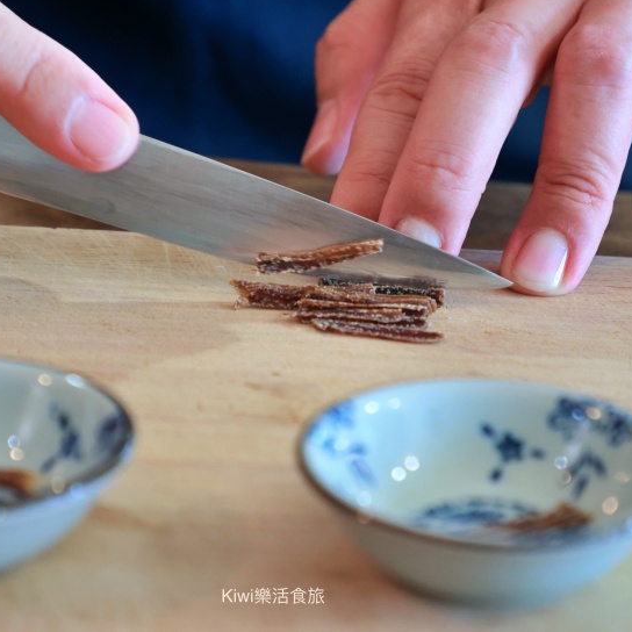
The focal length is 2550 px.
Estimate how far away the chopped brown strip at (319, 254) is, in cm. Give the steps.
Endpoints: (255, 265), (381, 250)
Actual span ≈ 2.7 cm
Apparent span = √((381 − 255)² + (265 − 250)²) = 127 px
Depth = focal length × actual span / apparent span = 2550 × 2.7 / 127 = 54.2 cm
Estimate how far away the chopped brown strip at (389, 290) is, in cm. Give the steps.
Endpoints: (321, 278), (444, 300)
Actual span ≈ 2.7 cm
Apparent span = √((444 − 321)² + (300 − 278)²) = 125 px
Depth = focal length × actual span / apparent span = 2550 × 2.7 / 125 = 55.1 cm
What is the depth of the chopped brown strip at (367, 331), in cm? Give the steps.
Endpoints: (308, 322), (441, 338)
Actual span ≈ 2.8 cm
Apparent span = √((441 − 308)² + (338 − 322)²) = 134 px
Depth = focal length × actual span / apparent span = 2550 × 2.8 / 134 = 53.3 cm
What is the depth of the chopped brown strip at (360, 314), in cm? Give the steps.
Endpoints: (296, 310), (428, 316)
Actual span ≈ 2.8 cm
Apparent span = √((428 − 296)² + (316 − 310)²) = 132 px
Depth = focal length × actual span / apparent span = 2550 × 2.8 / 132 = 54.1 cm
